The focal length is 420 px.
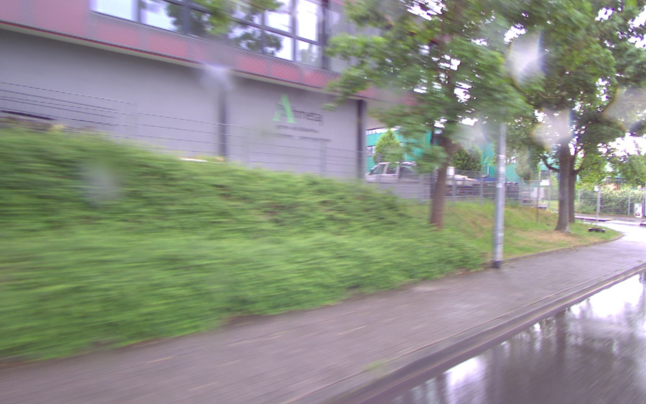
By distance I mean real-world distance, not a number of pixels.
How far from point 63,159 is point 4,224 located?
4.74ft

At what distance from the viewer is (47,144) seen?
5733mm

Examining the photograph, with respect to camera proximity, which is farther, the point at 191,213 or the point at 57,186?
the point at 191,213

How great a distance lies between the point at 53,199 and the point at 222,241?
2.17m

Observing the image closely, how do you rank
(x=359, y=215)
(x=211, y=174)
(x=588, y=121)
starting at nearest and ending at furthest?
(x=211, y=174), (x=359, y=215), (x=588, y=121)

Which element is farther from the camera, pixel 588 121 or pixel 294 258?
pixel 588 121

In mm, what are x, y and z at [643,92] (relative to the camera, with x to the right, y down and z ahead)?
(10143, -3319, 13563)

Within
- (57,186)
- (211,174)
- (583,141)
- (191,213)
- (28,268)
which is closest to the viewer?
(28,268)

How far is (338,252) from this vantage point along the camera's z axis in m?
6.40

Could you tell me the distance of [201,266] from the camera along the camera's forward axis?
4.68m

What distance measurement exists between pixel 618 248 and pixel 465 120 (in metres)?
8.99

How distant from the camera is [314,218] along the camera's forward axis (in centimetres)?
773

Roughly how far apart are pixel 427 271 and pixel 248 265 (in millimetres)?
3683

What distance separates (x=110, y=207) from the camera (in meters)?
5.49

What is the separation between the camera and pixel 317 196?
29.2 feet

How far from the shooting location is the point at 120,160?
613cm

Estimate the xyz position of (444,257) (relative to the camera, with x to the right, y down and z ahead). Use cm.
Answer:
(230, 101, 799)

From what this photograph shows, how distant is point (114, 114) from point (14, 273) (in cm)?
781

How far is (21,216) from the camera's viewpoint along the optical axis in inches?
187

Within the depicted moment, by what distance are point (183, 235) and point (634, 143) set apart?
2149 centimetres

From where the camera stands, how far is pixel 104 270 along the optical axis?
4.07 m

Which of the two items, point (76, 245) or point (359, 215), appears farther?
point (359, 215)

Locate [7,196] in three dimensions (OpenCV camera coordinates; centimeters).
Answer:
(-362, -6, 474)
